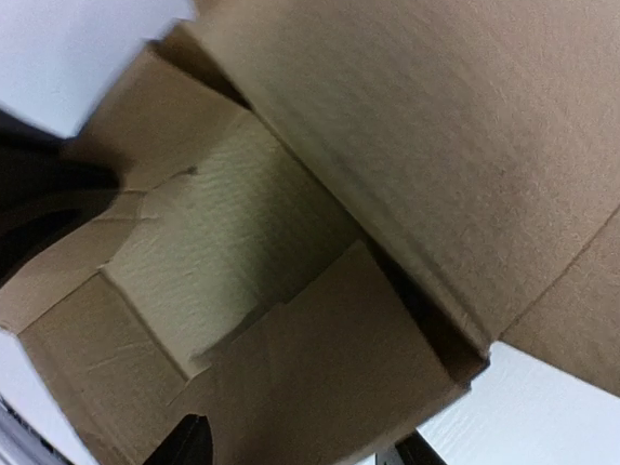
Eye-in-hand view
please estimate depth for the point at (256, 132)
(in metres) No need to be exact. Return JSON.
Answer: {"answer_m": 0.14}
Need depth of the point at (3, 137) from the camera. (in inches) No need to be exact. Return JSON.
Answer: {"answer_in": 2}
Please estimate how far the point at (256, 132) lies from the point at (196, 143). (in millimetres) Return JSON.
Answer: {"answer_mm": 24}
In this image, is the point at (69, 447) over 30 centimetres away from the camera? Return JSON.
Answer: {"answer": false}
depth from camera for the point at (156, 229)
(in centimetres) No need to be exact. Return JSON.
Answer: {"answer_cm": 15}
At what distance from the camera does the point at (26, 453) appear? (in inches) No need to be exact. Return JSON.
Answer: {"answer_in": 7}
